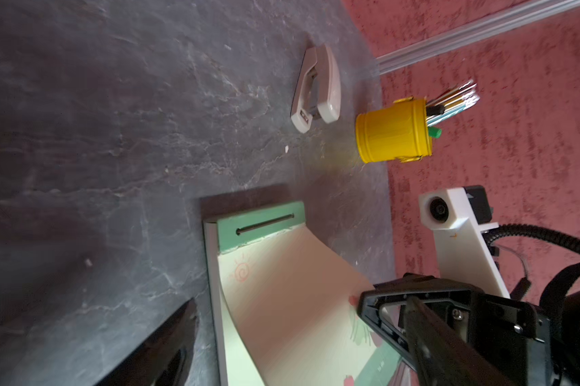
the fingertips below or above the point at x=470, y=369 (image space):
above
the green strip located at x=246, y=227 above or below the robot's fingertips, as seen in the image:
above
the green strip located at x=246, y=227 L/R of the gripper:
left
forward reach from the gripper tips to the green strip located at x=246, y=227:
0.068 m
